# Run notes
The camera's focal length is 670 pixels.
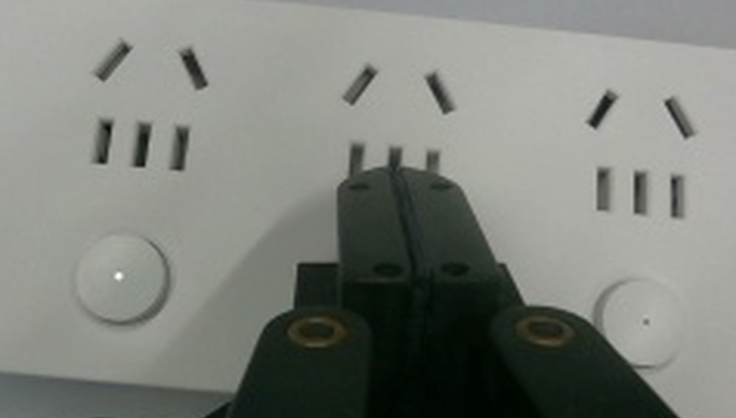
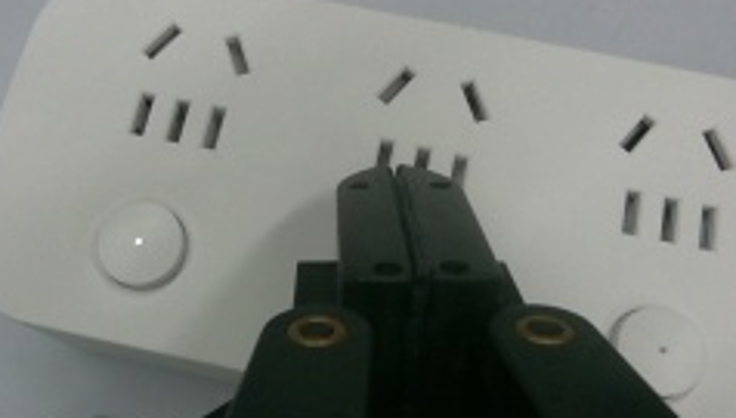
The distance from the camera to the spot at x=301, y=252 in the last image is 11 cm.
